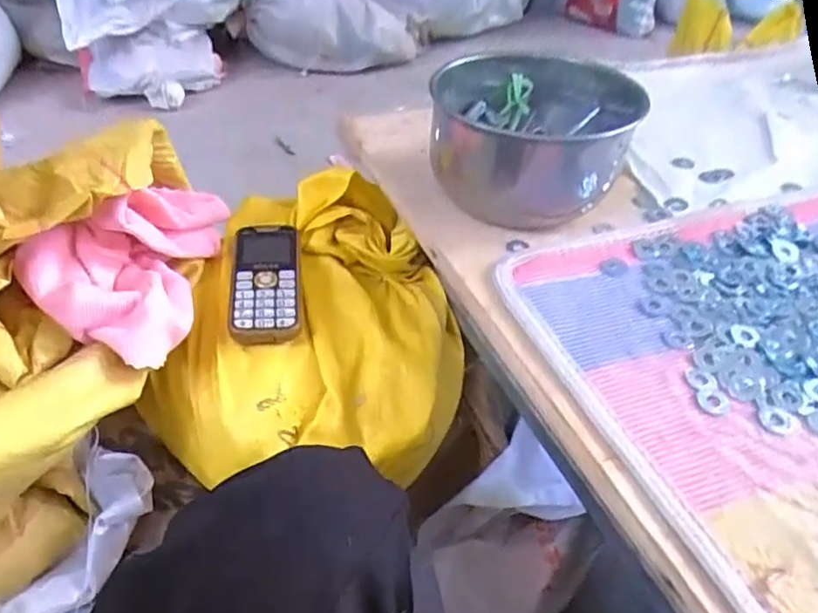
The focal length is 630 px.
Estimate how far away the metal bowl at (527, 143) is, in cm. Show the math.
Edges: (432, 112), (649, 112)
Physical span ≈ 18.9 cm
Span in pixels = 649 - 432 = 217 px
Distance = focal length * physical span / span in pixels = 630 * 18.9 / 217 = 54.9 cm
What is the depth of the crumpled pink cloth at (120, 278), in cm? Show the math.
Edges: (16, 249), (219, 249)
Physical span ≈ 16.3 cm
Span in pixels = 219 - 16 = 203 px
Distance = focal length * physical span / span in pixels = 630 * 16.3 / 203 = 50.6 cm
